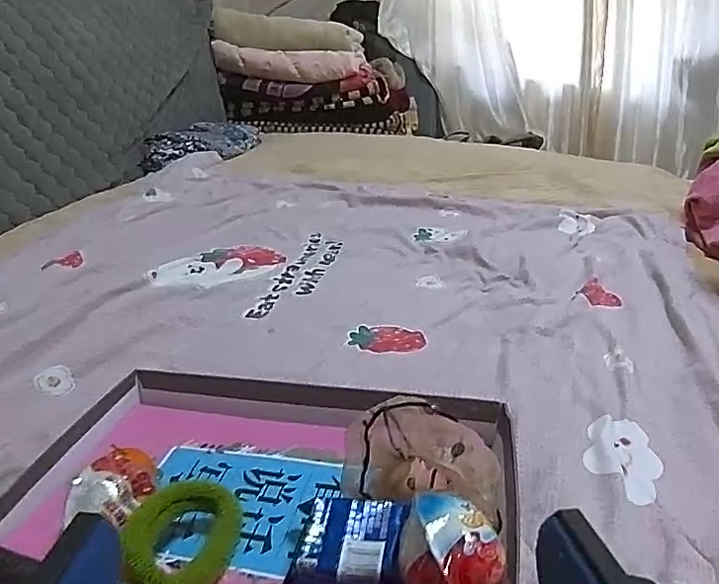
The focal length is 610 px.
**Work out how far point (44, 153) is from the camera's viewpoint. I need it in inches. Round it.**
43 in

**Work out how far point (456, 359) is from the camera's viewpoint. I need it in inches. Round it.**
22 in

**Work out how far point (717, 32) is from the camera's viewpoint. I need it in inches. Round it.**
93 in

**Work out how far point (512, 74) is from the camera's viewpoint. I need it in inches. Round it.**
103 in

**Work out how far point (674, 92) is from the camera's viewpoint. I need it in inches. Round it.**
99 in

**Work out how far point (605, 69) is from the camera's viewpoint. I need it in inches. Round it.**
99 in

